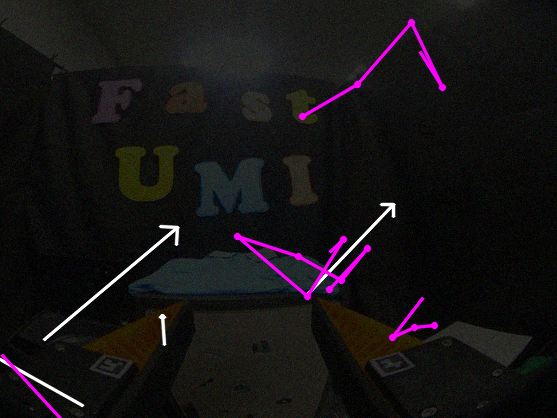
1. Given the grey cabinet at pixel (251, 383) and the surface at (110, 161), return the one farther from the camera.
The surface at (110, 161)
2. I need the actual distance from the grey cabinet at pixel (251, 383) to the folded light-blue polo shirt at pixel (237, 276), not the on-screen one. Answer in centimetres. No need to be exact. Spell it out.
Twenty-eight centimetres
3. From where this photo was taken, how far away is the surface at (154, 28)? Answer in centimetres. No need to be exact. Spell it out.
One hundred eighty-one centimetres
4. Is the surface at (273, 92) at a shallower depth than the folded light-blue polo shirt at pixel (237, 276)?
No
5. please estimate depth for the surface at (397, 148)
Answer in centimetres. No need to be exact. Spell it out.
One hundred two centimetres
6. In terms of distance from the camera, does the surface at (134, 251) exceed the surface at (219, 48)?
No
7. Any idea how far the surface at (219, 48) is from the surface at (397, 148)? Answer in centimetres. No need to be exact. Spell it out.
Two hundred sixty-three centimetres
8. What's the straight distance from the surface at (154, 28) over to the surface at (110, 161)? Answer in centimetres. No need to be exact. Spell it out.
Two hundred fourteen centimetres
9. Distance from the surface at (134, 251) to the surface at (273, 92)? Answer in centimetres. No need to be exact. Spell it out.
One hundred twenty-five centimetres
